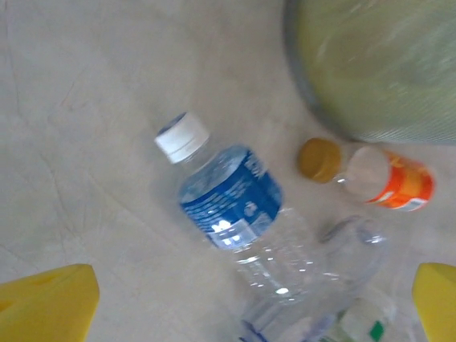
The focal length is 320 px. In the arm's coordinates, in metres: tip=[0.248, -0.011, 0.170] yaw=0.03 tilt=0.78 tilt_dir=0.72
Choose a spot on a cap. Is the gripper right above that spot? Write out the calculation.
Cap: pixel (185, 134)
Where the gripper would land: (118, 216)
Error right in the picture ≈ 0.028 m
Error up in the picture ≈ 0.054 m
Picture right, in the arm's axes = (cos(yaw), sin(yaw)) = (cos(0.03), sin(0.03)) = (1.000, 0.030)
Picture up, in the arm's axes = (-sin(yaw), cos(yaw)) = (-0.030, 1.000)
Move = error right × picture right + error up × picture up = 0.028 × (1.000, 0.030) + 0.054 × (-0.030, 1.000) = (0.026, 0.055) m
New position = tip + move = (0.248, -0.011) + (0.026, 0.055) = (0.274, 0.044) m
Length of the move = √(0.026² + 0.055²) = 0.061 m
Lined up (within 0.02 m)? 0.061 ≥ 0.02, so no
